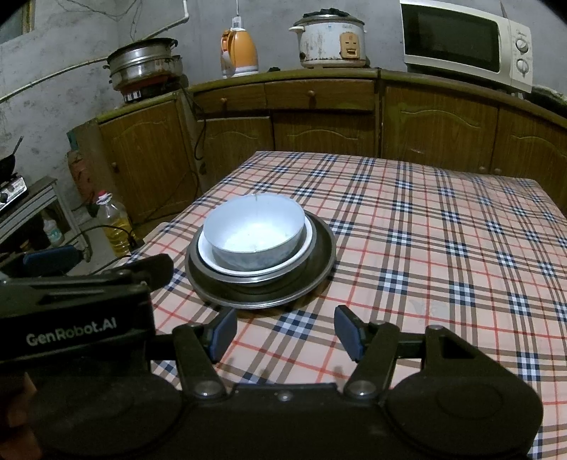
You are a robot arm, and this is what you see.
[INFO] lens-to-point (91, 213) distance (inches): 60.2
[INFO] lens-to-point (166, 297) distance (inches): 13.1
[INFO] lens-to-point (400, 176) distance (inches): 22.0
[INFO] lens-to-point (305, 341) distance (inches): 10.7
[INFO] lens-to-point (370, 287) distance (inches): 12.7
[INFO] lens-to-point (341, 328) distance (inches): 4.7
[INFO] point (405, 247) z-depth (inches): 14.7
